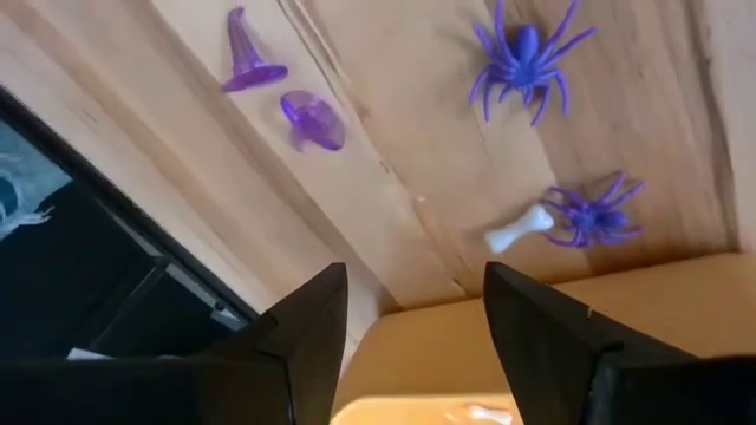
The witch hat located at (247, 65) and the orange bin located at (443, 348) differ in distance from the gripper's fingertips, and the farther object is the witch hat.
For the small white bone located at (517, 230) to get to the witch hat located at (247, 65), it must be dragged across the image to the left.
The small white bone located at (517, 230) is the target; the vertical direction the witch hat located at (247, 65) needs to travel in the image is down.
